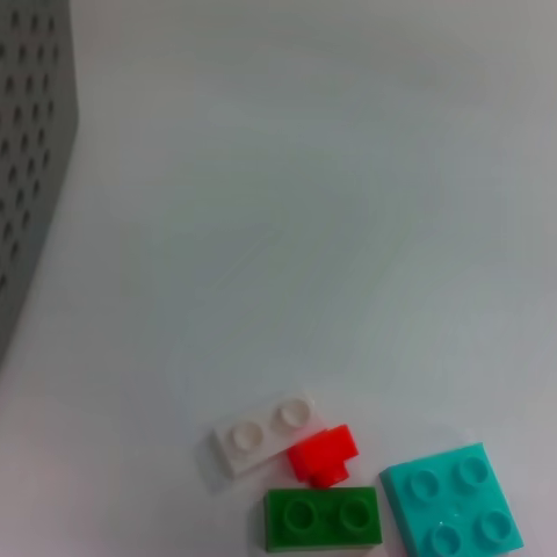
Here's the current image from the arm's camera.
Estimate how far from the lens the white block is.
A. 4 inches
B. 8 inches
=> B. 8 inches
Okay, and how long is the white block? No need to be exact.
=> 1 inch
